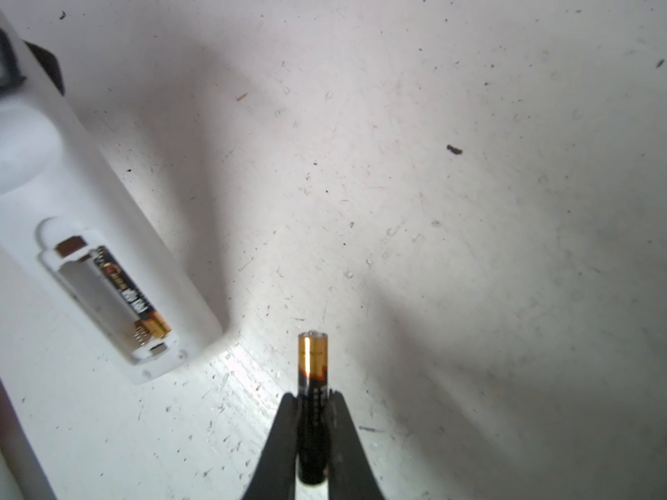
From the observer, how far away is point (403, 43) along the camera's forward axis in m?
0.158

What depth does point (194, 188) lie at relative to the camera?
164 mm

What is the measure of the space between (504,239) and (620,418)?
0.248 feet

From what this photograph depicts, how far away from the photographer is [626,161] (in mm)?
133

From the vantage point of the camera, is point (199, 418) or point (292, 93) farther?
point (292, 93)

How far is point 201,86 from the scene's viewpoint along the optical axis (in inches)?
6.94

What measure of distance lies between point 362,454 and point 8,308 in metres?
0.252

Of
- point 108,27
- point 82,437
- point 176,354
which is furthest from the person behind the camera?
point 108,27

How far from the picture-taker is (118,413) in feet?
0.494

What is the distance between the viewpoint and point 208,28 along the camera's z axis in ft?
0.603

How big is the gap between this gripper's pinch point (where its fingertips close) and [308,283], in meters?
0.061

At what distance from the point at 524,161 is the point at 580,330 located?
0.073 meters

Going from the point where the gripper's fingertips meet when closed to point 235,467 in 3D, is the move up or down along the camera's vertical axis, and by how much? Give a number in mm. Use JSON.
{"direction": "down", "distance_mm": 52}

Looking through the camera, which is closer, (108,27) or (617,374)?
(617,374)

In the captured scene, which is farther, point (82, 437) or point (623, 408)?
point (82, 437)

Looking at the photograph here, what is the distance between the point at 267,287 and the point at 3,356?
0.189 m

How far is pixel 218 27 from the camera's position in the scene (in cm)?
18.2

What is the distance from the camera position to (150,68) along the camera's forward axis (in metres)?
0.187

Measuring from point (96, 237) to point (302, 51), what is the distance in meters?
0.146

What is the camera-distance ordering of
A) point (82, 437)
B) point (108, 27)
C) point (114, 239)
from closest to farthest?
point (114, 239), point (82, 437), point (108, 27)

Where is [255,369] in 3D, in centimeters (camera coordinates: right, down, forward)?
(-4.1, 5.8, 14.3)

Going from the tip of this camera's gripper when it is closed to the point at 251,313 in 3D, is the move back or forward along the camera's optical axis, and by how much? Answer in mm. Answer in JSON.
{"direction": "forward", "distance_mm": 53}

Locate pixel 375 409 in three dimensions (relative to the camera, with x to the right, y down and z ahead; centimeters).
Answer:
(1.9, 6.9, 13.3)

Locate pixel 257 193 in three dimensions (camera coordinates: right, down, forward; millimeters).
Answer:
(-44, -30, 157)

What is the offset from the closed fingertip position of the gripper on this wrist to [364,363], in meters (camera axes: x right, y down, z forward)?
(0.023, 0.002, 0.042)

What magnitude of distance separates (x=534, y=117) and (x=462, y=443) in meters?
0.144

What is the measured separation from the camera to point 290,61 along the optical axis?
0.168m
